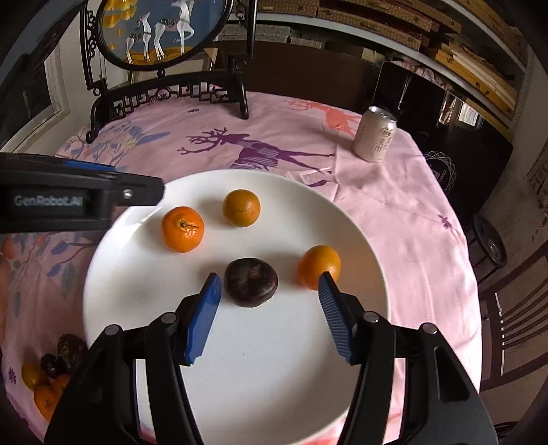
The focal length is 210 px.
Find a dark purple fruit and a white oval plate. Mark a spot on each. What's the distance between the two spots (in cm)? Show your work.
Dark purple fruit: at (250, 278), depth ≈ 15.3 cm
White oval plate: at (271, 379), depth ≈ 12.5 cm
Difference in the image plane ≈ 7.6 cm
Depth difference = 15.3 − 12.5 = 2.8 cm
Total distance = √(difference in the image plane² + depth difference²) = √(7.6² + 2.8²) = 8.1 cm
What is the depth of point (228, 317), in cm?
15.3
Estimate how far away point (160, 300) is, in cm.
15.3
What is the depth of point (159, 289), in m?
0.159
